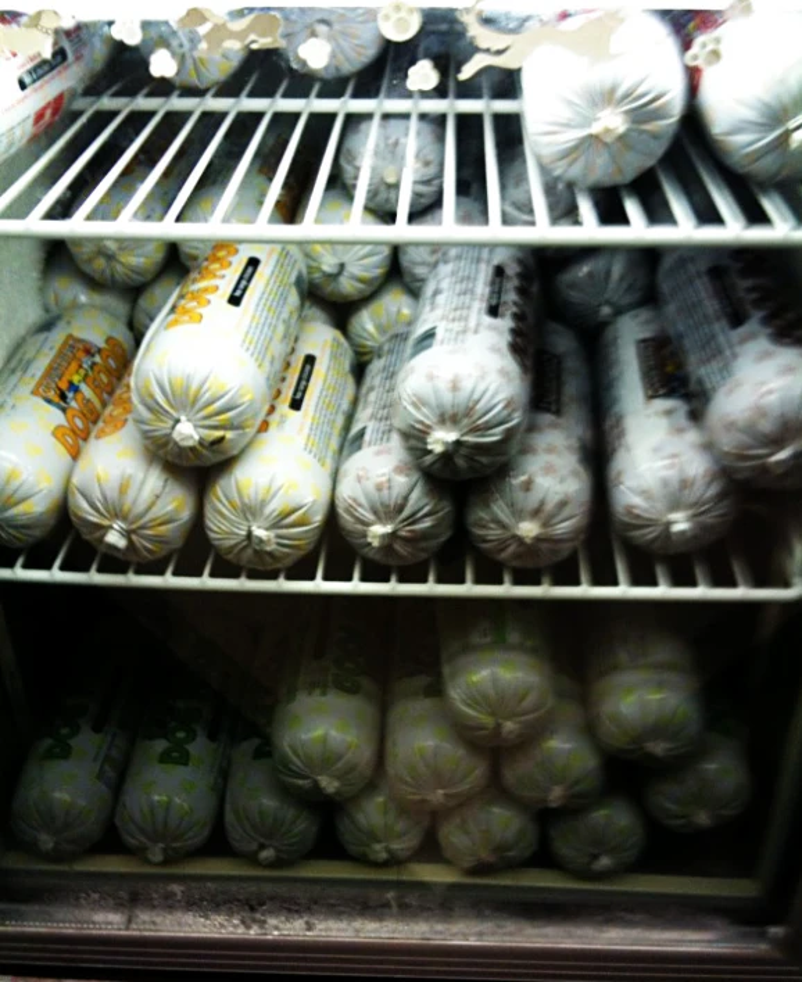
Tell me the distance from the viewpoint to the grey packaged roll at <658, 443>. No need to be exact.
The grey packaged roll at <658, 443> sits about 111 cm away.
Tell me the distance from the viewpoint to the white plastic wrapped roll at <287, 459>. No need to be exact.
The white plastic wrapped roll at <287, 459> sits about 113 cm away.
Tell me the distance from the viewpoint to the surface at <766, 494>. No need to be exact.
The surface at <766, 494> sits about 110 cm away.
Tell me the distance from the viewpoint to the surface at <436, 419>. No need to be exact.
The surface at <436, 419> sits about 107 cm away.
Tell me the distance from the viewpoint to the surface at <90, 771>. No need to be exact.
The surface at <90, 771> sits about 126 cm away.
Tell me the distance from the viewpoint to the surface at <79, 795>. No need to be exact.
The surface at <79, 795> sits about 124 cm away.
